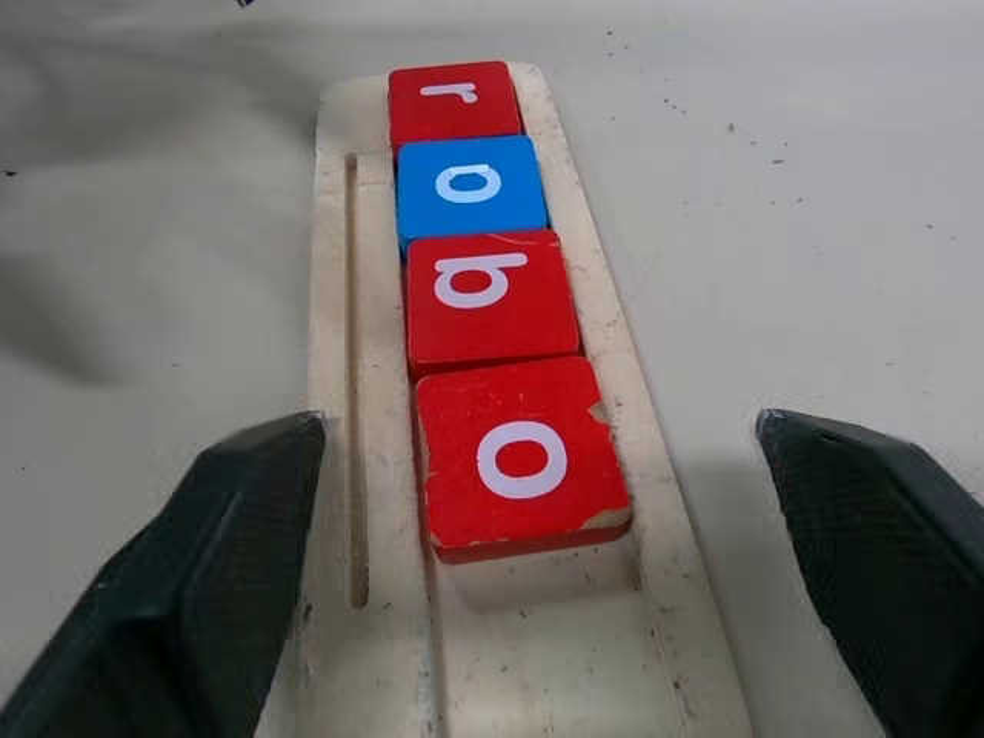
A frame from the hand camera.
The span of the red tile at [520, 462] from edge to edge is 3 cm.
The distance between the lens and the blue block at [469, 185] is 13 cm.
The real-world distance between the blue block at [469, 185] and the red tile at [520, 462] is approximately 7 cm.
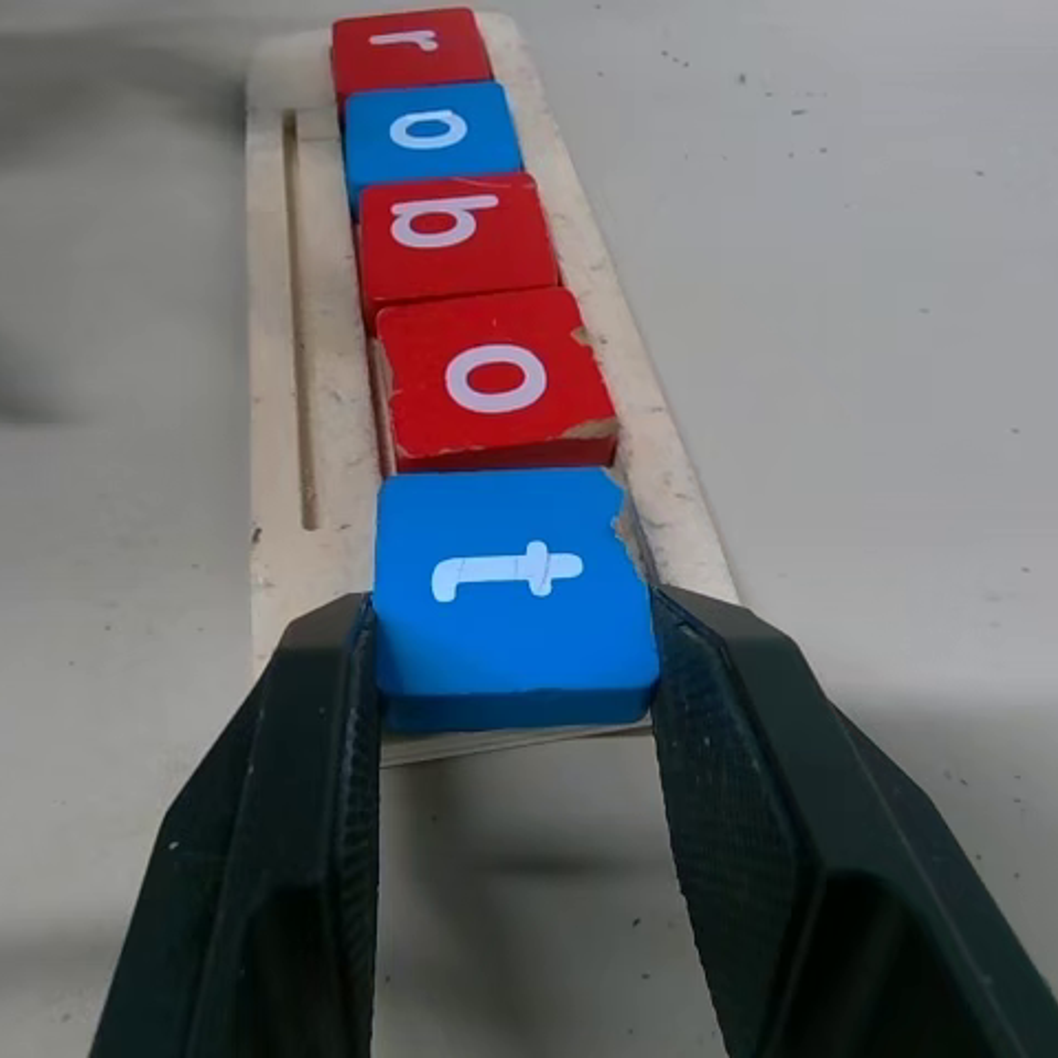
The span of the blue block at [510, 589] from edge to edge is 3 cm.
The distance between the lens and the red tile at [494, 384] is 12 cm.
The real-world distance between the red tile at [494, 384] and the blue block at [510, 589] is approximately 4 cm.
